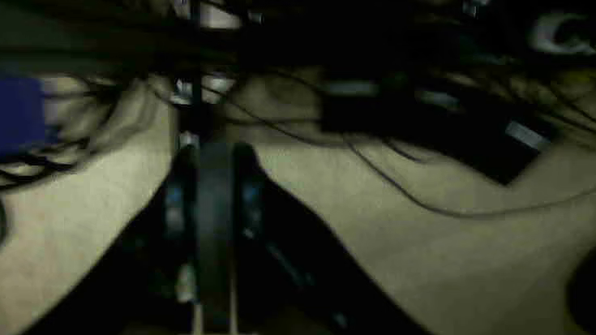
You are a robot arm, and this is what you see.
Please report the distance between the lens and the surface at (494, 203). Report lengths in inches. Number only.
14.0

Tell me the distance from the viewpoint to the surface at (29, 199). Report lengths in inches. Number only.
13.9

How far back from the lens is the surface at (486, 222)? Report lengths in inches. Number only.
14.1

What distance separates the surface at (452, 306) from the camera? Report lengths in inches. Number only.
14.8

